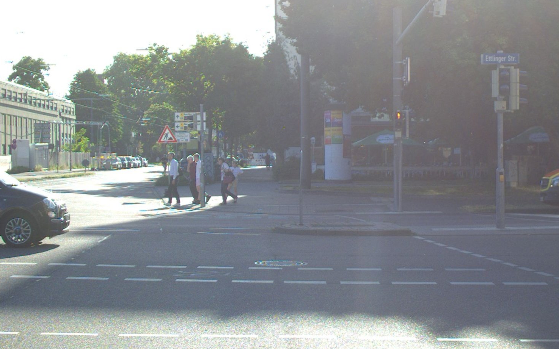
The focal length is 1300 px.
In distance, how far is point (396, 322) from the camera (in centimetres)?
1265

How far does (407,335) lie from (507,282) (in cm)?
521

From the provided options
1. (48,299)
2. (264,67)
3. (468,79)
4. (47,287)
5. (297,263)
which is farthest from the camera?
(264,67)

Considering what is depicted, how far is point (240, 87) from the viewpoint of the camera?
75839mm

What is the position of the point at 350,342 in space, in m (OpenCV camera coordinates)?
(0.62, 1.44, 11.23)

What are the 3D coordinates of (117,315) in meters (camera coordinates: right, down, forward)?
(-1.62, 1.40, 12.99)

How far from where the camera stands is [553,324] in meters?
12.7

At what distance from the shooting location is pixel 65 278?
16.4m

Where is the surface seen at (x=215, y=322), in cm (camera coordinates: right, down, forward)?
(-61, 141, 1244)

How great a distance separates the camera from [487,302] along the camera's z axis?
47.7 ft

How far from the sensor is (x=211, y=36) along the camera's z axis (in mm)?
78370

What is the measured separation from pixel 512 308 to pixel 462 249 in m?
7.50

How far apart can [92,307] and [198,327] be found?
1978mm

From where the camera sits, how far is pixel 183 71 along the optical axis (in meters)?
75.9

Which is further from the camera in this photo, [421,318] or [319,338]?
[421,318]

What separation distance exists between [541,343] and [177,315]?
11.9ft

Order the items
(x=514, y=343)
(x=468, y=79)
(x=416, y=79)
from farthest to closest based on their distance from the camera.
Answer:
(x=468, y=79) > (x=416, y=79) > (x=514, y=343)

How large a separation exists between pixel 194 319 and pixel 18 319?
168 centimetres

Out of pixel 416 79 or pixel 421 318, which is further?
pixel 416 79

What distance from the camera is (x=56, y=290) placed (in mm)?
15140

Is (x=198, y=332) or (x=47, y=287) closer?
(x=198, y=332)

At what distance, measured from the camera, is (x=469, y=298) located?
15.0m

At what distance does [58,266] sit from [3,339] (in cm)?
705
